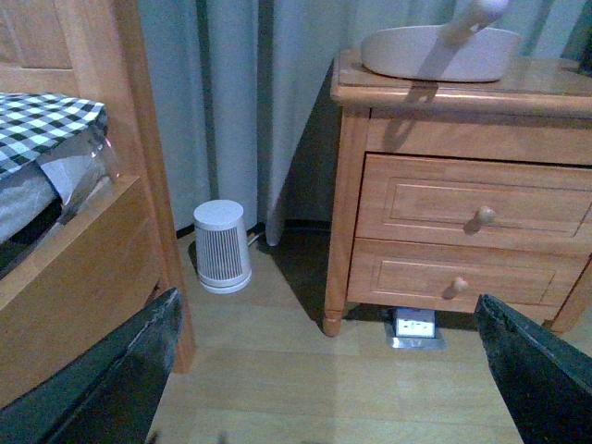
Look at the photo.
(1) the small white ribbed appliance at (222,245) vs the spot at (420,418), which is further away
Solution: small white ribbed appliance at (222,245)
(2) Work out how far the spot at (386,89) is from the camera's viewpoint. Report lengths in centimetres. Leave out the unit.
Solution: 47.2
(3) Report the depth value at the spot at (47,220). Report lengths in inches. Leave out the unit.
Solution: 13.9
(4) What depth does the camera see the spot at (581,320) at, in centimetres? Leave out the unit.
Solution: 69.7
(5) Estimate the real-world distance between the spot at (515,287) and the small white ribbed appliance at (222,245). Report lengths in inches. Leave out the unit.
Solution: 22.6
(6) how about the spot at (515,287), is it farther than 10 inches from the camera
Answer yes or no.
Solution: Yes
